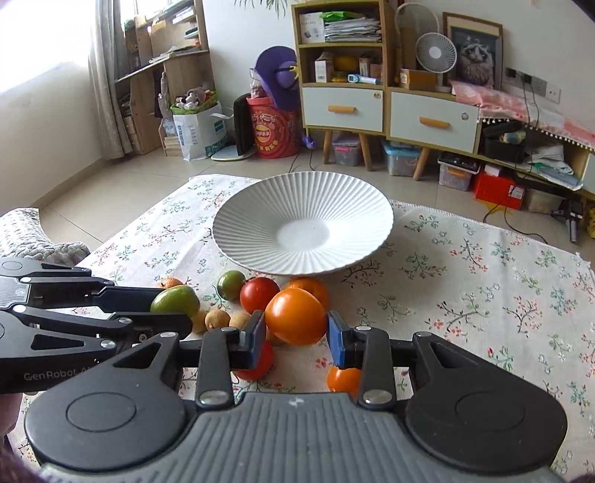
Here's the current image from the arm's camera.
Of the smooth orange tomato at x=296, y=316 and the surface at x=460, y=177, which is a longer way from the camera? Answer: the surface at x=460, y=177
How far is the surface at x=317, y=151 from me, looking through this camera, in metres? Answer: roughly 1.38 m
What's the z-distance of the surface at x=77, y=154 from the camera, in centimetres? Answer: roughly 163 cm
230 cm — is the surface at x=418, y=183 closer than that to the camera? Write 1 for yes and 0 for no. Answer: 1
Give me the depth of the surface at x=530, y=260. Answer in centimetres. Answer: roughly 27 cm
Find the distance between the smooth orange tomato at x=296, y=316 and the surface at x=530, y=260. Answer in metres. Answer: roughly 0.34 m
